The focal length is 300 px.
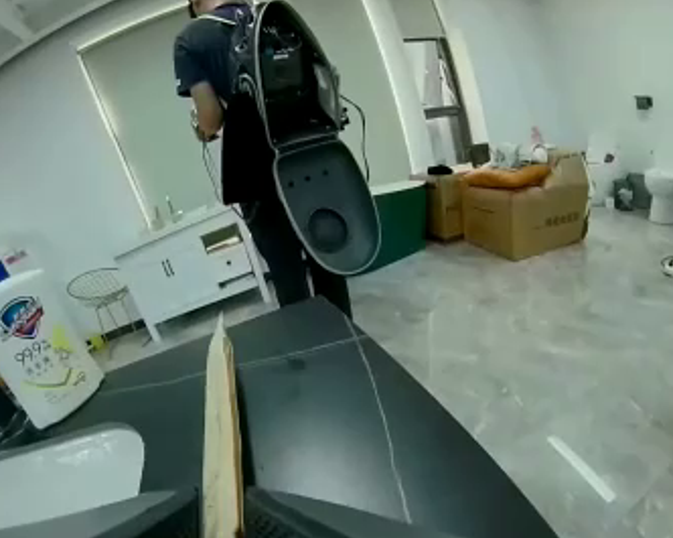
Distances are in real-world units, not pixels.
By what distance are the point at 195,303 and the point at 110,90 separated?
6.695 feet

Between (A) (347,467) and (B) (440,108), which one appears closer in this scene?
(A) (347,467)

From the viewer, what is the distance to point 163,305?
82.66 inches

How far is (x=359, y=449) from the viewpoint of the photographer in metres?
0.165

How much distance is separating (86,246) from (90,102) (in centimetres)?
129.3

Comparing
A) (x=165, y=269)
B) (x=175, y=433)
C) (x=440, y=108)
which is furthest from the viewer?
(x=440, y=108)

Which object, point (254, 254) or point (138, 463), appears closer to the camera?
point (138, 463)

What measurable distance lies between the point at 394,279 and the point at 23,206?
316.4 centimetres

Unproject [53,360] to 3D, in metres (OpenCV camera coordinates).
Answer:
(-0.253, 0.075, 0.191)

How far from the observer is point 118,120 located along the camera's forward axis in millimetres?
2158

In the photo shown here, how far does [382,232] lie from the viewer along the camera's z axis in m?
2.490

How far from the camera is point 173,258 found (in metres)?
2.057

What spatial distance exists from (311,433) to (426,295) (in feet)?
6.238

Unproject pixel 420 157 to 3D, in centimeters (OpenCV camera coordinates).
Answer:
(85.9, -110.3, 323.5)

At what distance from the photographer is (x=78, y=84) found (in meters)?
1.914

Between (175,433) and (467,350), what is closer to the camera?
(175,433)

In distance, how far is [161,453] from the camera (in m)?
0.164

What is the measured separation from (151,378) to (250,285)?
213.9 centimetres

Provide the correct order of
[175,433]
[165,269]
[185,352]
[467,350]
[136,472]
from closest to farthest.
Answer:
[136,472], [175,433], [185,352], [467,350], [165,269]

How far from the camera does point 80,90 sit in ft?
6.337

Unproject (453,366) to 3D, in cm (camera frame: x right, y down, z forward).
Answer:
(52.4, 39.7, 135.1)

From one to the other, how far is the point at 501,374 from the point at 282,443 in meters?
1.328

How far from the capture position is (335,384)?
8.72 inches
